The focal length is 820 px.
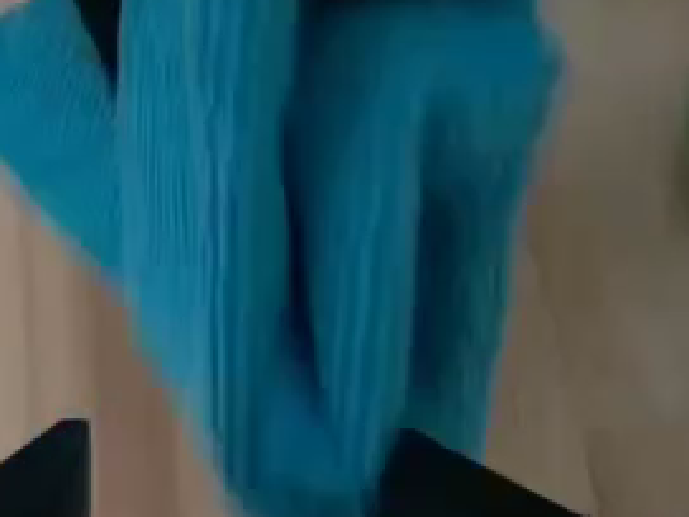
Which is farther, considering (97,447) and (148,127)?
(97,447)

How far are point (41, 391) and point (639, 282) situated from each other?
0.182 metres

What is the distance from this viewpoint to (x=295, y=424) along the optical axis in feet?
0.333

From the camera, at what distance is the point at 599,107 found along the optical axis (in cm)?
25.4

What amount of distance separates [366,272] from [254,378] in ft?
0.061

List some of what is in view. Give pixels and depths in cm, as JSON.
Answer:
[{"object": "sky-blue microfiber towel", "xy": [328, 191], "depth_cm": 10.4}]

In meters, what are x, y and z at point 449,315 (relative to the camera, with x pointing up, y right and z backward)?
(-0.008, 0.014, -0.119)

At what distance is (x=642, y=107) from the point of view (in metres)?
0.252

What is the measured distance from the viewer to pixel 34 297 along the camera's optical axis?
0.902ft

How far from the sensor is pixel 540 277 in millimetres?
240

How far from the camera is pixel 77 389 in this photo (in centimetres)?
25.8

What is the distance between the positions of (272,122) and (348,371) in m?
0.031

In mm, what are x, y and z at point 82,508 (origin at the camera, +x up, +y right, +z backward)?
(-30, -31, -92)

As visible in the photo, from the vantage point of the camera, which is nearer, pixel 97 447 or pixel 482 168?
pixel 482 168

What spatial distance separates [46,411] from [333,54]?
0.634 feet

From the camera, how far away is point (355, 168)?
103 millimetres

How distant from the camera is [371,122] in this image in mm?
103

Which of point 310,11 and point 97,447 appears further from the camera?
point 97,447
